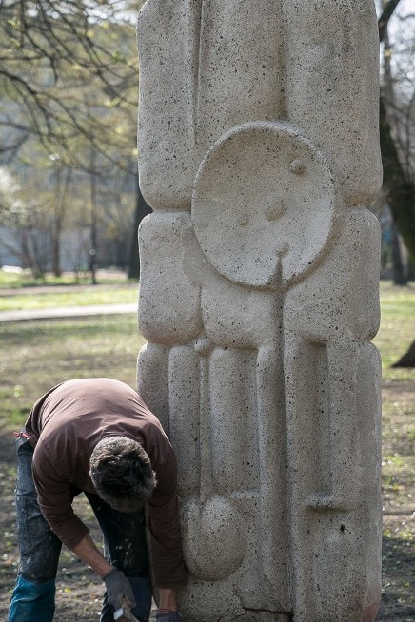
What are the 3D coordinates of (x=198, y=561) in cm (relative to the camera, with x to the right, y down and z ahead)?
(-4, 99, 488)

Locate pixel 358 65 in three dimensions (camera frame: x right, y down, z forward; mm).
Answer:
(577, -942, 4673)

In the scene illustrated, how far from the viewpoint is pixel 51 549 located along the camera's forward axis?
482 centimetres

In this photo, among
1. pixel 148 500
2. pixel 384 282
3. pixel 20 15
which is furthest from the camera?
pixel 384 282

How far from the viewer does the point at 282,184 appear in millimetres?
4835

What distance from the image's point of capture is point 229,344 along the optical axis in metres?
4.93

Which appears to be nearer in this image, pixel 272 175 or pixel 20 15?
pixel 272 175

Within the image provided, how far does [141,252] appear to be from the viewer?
5167mm

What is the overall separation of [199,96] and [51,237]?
6298cm

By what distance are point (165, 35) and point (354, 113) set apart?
0.91 metres

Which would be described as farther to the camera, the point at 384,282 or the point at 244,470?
the point at 384,282

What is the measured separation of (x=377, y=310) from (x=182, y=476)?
1039mm

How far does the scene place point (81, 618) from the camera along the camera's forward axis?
638cm

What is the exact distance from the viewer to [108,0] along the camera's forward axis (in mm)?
9352

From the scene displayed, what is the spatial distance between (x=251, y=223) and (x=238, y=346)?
1.63 ft

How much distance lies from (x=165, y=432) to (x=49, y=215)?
5609 centimetres

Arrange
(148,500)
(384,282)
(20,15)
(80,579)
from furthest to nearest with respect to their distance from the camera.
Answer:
(384,282)
(20,15)
(80,579)
(148,500)

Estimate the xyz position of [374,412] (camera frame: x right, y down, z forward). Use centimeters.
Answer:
(64, 39, 475)

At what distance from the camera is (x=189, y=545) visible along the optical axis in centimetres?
489

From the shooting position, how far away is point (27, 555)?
4.82 m

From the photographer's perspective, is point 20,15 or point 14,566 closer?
point 14,566

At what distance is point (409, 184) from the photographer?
17142 mm

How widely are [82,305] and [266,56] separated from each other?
30205mm
